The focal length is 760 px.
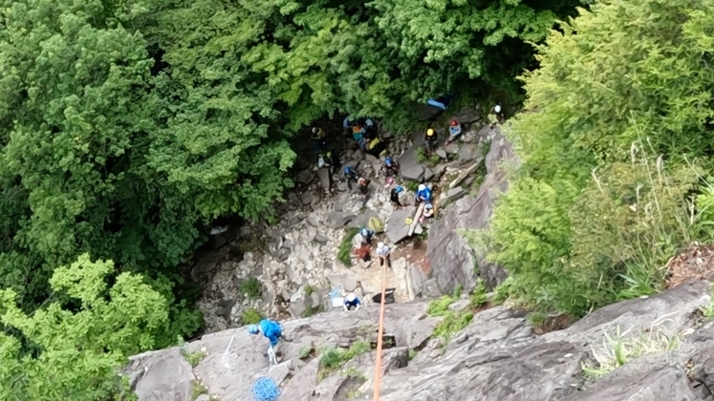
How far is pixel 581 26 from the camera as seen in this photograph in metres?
9.31

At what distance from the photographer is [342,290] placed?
16820 millimetres

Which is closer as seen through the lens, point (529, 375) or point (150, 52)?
point (529, 375)

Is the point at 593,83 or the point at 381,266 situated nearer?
the point at 593,83

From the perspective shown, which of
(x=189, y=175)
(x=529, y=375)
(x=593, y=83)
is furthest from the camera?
(x=189, y=175)

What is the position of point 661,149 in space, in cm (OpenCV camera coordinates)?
(319, -54, 787)

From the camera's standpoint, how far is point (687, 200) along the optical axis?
7.00m

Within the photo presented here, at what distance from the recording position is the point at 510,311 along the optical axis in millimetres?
9367

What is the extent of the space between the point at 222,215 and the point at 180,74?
144 inches

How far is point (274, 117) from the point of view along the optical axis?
17452mm

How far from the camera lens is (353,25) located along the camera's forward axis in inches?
653

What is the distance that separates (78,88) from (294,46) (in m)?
4.60

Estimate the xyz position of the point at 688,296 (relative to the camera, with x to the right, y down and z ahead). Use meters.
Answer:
(2.71, 0.78, 6.10)

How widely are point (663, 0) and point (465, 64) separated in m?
7.10

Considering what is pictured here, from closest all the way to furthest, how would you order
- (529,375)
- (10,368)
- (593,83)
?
(529,375) → (593,83) → (10,368)

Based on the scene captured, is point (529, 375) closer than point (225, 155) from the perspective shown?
Yes

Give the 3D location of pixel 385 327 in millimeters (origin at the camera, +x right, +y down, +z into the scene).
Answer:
(459, 2015, 12104)

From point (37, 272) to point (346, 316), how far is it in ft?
25.1

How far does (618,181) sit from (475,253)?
5817mm

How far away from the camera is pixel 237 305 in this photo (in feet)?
60.9

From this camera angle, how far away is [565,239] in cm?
786

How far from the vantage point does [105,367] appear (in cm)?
1087

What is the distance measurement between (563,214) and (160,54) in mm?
12893
